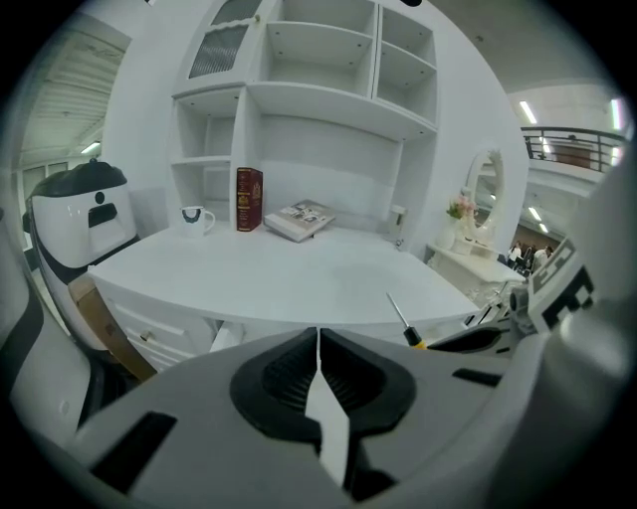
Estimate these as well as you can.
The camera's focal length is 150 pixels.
distance from camera to the red book at (249, 200)?
A) 204.5 centimeters B) 99.4 centimeters C) 23.4 centimeters D) 48.3 centimeters
=> D
what is distance between the red book at (249, 200) and the flat book at (302, 219)
A) 37.9 centimeters B) 20.0 centimeters
=> B
What's the additional depth of the point at (378, 184) compared with the flat book at (302, 219)?
A) 16.1 centimeters B) 23.0 centimeters C) 32.9 centimeters
=> A
Which is closer to the camera if you compare the point at (249, 165) and the point at (396, 214)?
A) the point at (249, 165) B) the point at (396, 214)
=> A
Quick one: depth of the point at (382, 357)?
A) 4.0 centimeters B) 6.3 centimeters
=> B
